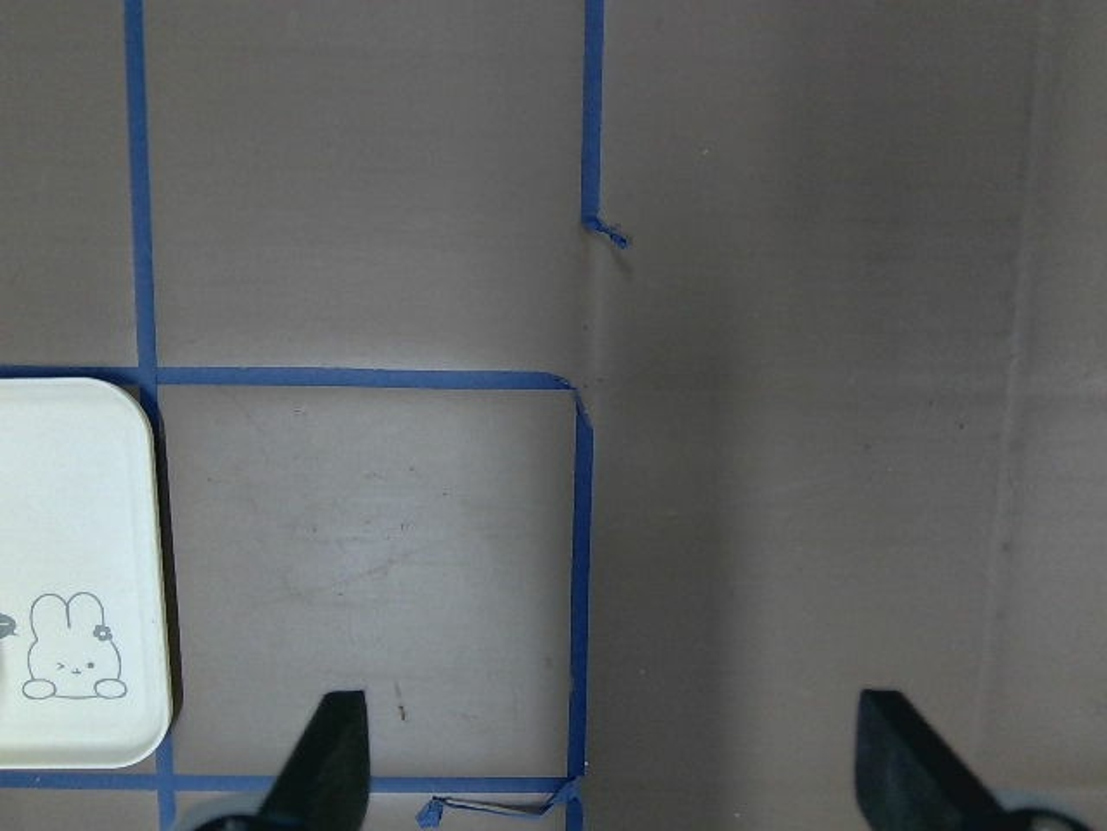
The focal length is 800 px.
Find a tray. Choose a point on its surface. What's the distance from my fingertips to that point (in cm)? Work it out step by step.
Where the fingertips would meet: pixel (620, 706), depth ≈ 16.0 cm
Tray: pixel (80, 520), depth ≈ 44.6 cm
Forward = object depth - fingertip depth = 44.6 - 16.0 = 28.6 cm
Right of the fingertips ≈ -27.8 cm
Down from the fingertips ≈ -0.1 cm
Distance = sqrt(forward^2 + right^2 + down^2) = sqrt(28.6^2 + (-27.8)^2 + (-0.1)^2) = 39.9 cm
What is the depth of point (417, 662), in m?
0.462
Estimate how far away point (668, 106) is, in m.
0.426
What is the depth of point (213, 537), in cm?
45.1
